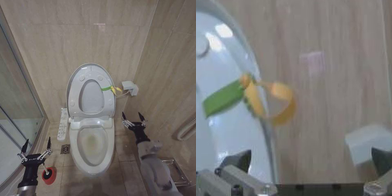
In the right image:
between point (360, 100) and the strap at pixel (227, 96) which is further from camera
point (360, 100)

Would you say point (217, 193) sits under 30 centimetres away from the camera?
yep

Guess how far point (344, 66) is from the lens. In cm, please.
73.6

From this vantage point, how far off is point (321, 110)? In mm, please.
743

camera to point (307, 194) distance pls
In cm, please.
13.1

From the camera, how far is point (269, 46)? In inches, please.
29.0

